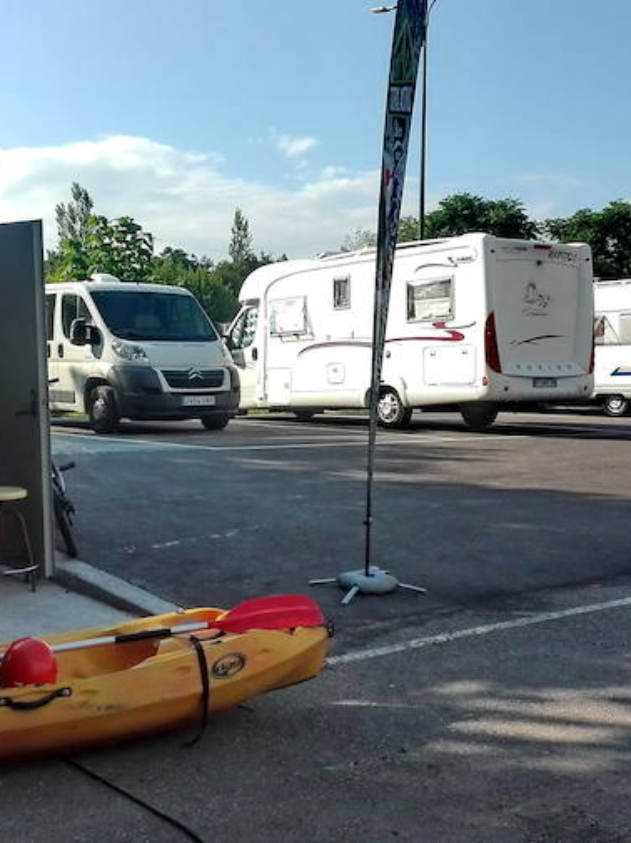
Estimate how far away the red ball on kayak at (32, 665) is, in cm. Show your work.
Edges: (0, 670), (58, 670)
Physical span ≈ 22.5 cm
Apparent span = 58 - 0 = 58 px
Focal length ≈ 1090 px
Distance = focal length * physical span / apparent span = 1090 * 22.5 / 58 = 422.8 cm
